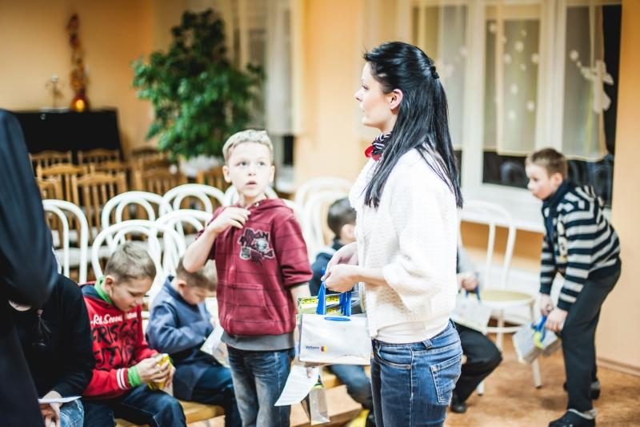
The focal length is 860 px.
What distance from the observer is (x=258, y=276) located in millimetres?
2387

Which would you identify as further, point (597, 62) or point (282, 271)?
point (597, 62)

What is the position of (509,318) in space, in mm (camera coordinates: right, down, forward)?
(1025, 568, 4660)

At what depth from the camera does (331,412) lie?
3.48m

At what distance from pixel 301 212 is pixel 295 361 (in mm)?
1987

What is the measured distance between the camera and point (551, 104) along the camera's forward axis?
4258 millimetres

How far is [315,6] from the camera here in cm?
548

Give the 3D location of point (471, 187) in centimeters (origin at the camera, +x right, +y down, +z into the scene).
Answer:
(85, -14, 485)

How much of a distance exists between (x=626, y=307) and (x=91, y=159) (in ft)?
15.3

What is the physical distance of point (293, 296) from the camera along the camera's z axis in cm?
242

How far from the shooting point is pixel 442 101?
178 centimetres

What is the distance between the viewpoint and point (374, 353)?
1828 mm

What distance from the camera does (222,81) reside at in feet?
19.0

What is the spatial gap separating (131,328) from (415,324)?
121cm

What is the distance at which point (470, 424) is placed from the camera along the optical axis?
3447 mm

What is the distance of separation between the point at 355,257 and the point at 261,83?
441cm

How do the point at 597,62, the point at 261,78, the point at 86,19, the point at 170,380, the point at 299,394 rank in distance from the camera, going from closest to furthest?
1. the point at 299,394
2. the point at 170,380
3. the point at 597,62
4. the point at 261,78
5. the point at 86,19

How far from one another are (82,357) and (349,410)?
136cm

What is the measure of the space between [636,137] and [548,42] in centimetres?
69

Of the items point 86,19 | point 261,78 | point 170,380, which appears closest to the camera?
point 170,380

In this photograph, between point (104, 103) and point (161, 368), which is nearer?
point (161, 368)

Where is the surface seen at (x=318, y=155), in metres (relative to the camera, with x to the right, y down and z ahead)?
(-0.01, -0.38, 5.64)

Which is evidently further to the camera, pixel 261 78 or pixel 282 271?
pixel 261 78
